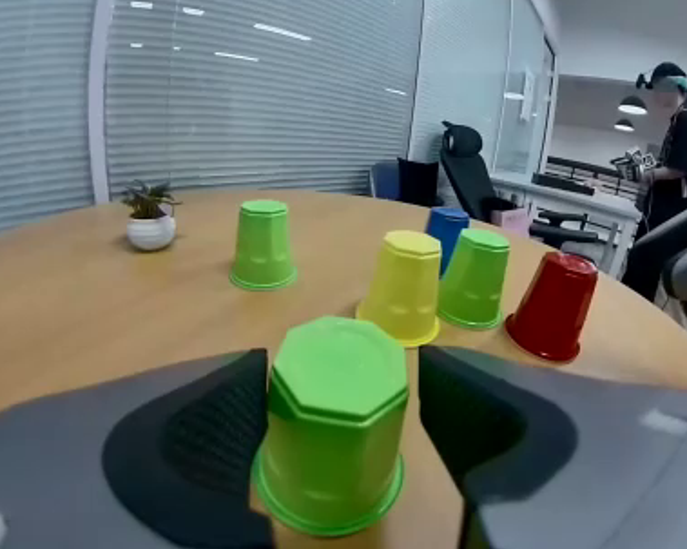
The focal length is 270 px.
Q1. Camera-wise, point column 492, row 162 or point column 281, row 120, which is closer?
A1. Point column 281, row 120.

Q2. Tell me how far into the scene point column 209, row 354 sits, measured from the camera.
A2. Approx. 0.189 m.

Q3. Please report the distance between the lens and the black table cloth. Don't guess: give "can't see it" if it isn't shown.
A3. can't see it

